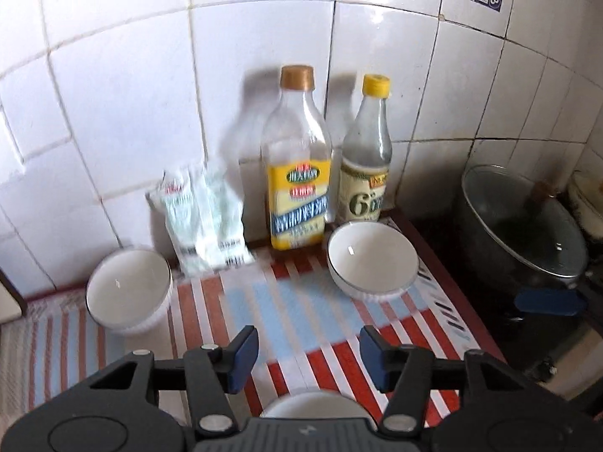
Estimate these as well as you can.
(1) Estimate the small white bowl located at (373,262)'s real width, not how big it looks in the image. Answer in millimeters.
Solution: 117 mm
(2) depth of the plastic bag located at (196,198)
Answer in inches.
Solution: 14.6 in
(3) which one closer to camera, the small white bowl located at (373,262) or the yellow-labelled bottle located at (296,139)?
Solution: the yellow-labelled bottle
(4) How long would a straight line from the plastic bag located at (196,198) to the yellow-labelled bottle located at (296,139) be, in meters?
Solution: 0.144 m
